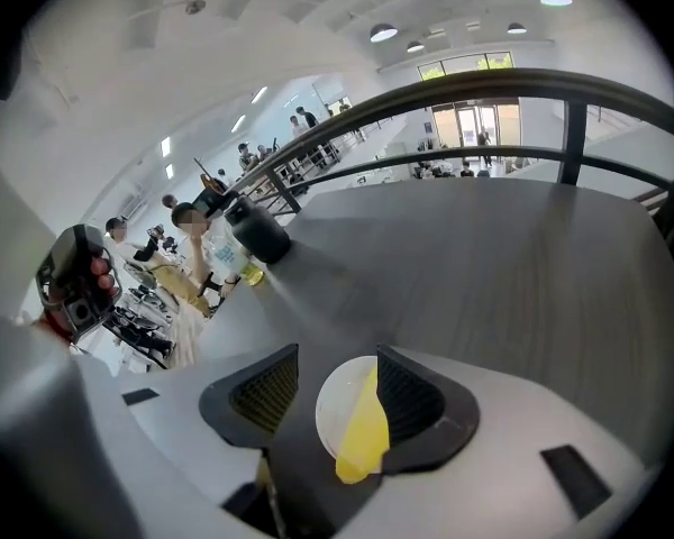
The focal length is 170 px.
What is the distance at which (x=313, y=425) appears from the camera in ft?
0.649

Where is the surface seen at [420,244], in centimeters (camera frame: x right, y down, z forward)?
(16.0, -4.8, 30.7)

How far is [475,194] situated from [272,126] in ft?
16.818

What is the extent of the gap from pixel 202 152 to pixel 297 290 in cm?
535.6

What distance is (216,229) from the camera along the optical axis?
87.7cm

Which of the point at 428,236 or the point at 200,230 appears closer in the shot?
the point at 428,236

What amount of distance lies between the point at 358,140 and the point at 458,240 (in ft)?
14.269

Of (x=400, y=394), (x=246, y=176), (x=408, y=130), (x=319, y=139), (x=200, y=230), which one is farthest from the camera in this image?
(x=408, y=130)

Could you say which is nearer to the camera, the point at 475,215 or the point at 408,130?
the point at 475,215

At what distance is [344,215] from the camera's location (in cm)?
49.9

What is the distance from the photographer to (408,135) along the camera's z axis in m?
4.151

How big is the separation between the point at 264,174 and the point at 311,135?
0.514 m

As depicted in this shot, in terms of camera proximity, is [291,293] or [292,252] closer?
[291,293]

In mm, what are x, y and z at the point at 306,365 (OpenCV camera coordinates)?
(-52, 163, 265)

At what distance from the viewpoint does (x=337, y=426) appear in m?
0.180

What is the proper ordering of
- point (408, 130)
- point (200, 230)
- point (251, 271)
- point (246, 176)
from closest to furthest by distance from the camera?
point (251, 271), point (200, 230), point (246, 176), point (408, 130)

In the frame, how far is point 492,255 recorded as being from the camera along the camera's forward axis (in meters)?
0.220

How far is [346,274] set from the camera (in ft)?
1.147

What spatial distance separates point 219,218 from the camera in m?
0.889

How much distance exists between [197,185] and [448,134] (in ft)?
23.390

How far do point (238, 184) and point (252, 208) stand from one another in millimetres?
979

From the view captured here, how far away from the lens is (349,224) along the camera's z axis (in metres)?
0.456

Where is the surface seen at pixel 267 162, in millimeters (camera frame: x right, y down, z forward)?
(-377, -587, 810)
